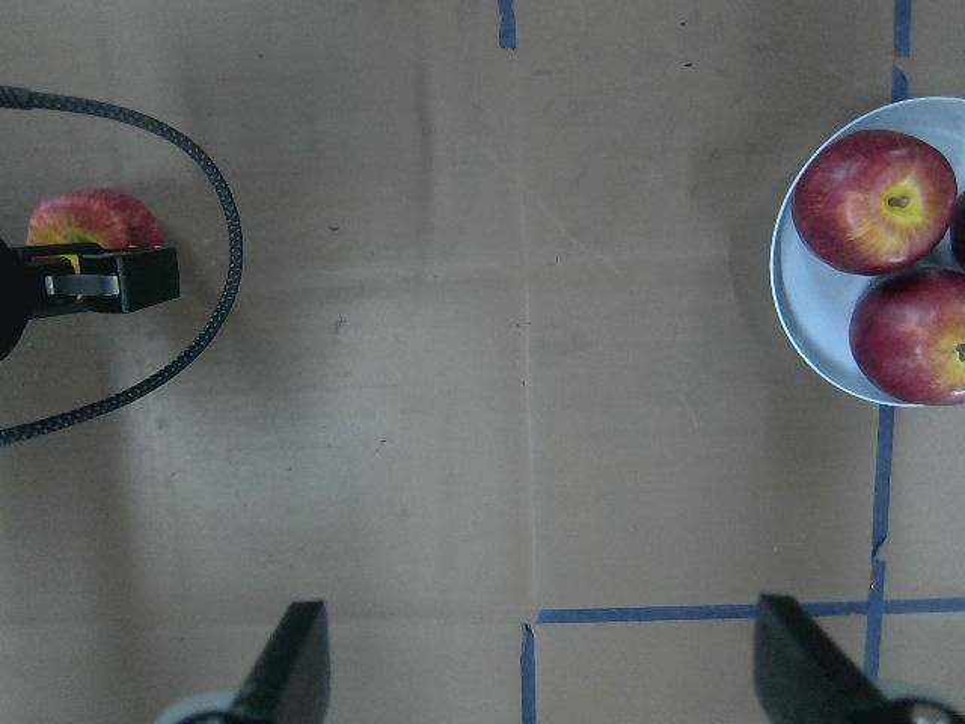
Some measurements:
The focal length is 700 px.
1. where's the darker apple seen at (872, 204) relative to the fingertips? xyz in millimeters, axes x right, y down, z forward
(189, -141, 201)
